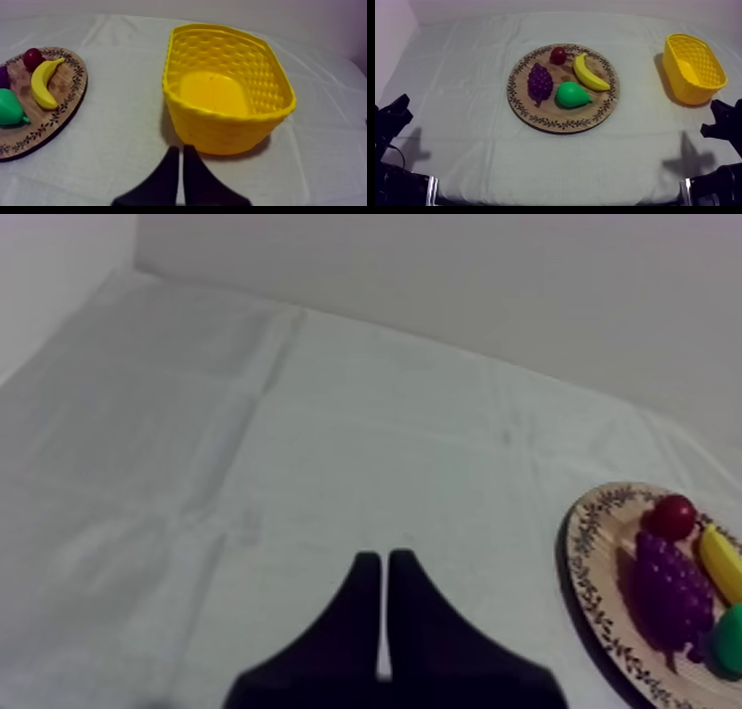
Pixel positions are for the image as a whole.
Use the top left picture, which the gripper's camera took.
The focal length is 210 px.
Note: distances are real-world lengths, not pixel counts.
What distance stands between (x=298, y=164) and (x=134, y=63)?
0.362 m

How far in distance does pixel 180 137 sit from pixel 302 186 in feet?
0.674

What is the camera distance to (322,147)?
1.101 feet

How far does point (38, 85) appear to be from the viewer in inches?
11.86

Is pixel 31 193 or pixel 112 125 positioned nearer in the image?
pixel 31 193

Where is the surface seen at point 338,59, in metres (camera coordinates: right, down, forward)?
(0.531, -0.158, 0.611)

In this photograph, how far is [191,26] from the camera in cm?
35.3

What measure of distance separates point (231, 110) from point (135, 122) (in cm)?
16.3

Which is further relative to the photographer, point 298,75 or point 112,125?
point 298,75

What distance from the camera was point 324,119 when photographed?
0.390 metres

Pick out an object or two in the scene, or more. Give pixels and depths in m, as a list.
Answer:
- yellow basket [218, 131]: 0.240 m

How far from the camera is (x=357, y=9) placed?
516 millimetres

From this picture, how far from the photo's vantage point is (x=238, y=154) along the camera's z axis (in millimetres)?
307

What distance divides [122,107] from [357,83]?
693mm

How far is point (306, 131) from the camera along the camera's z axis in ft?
1.175

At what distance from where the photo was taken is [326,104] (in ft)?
1.396

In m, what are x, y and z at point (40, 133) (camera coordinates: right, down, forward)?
(-0.228, 0.046, 0.266)

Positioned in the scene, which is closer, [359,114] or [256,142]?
[256,142]
